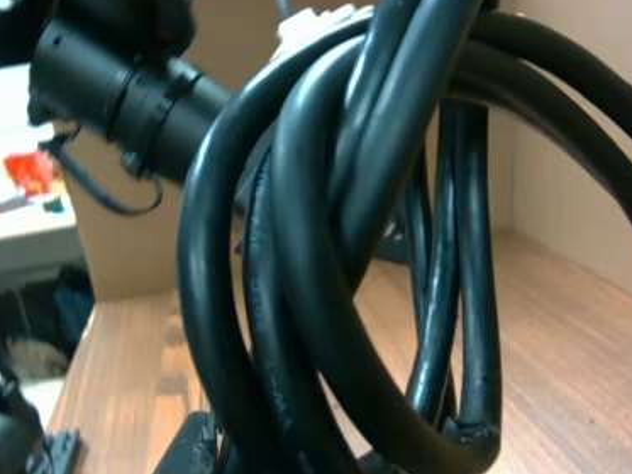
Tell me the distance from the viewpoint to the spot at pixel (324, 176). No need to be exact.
The camera is 0.07 metres from the spot at pixel (324, 176).

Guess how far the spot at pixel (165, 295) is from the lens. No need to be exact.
Estimated at 0.97 metres.

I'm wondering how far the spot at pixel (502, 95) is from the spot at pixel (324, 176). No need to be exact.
That's roughly 0.04 metres.

